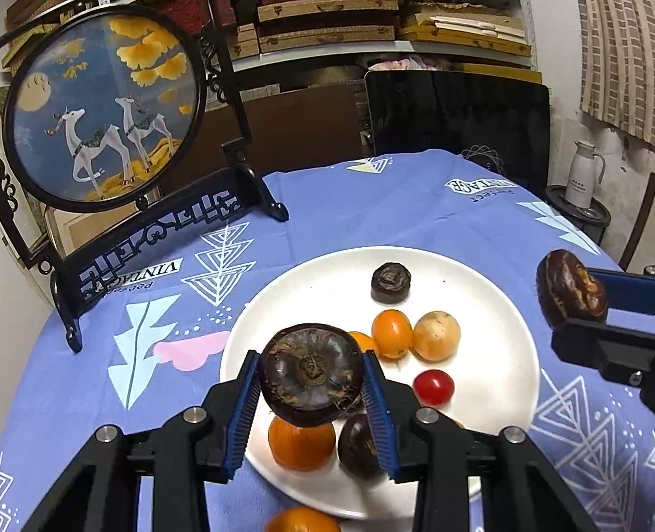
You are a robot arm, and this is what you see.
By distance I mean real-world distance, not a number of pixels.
The spot at pixel (562, 226) and the spot at pixel (325, 55) sit about 1020 mm from each other.
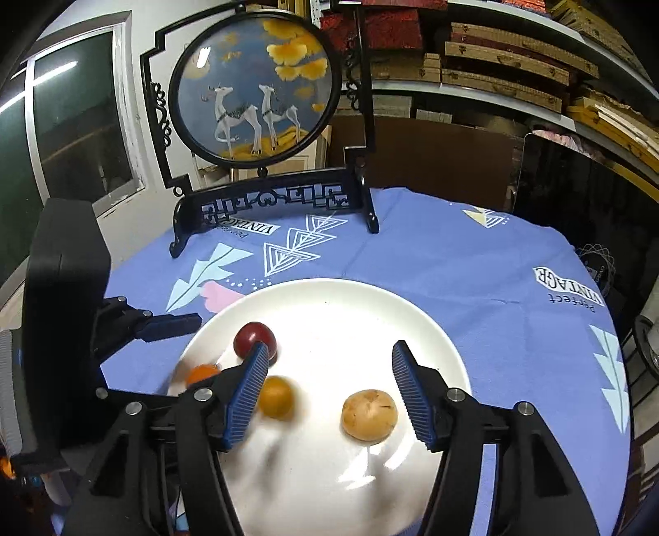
The spot at pixel (193, 251) and the spot at pixel (431, 474) sit about 480 mm from each other.
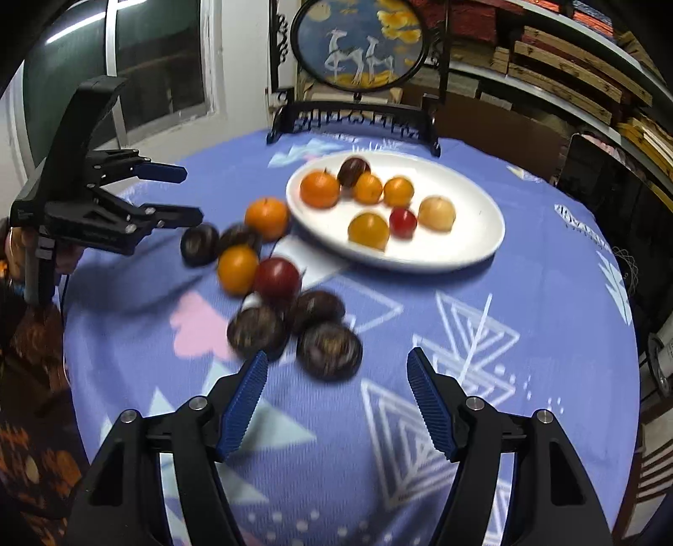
The spot at pixel (260, 136) and the spot at pixel (271, 329) sit about 588 mm from each other.
